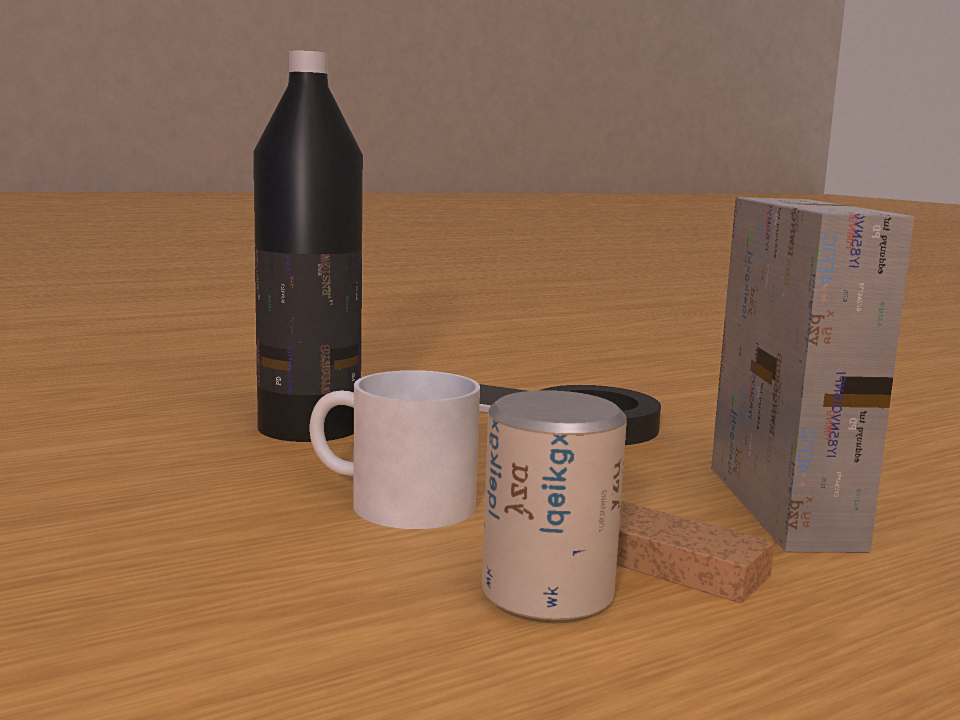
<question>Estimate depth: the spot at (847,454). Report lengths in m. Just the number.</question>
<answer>0.607</answer>
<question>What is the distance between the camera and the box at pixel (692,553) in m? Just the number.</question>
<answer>0.560</answer>
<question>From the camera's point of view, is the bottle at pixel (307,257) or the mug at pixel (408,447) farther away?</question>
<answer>bottle</answer>
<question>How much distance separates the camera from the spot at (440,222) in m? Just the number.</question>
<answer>2.958</answer>
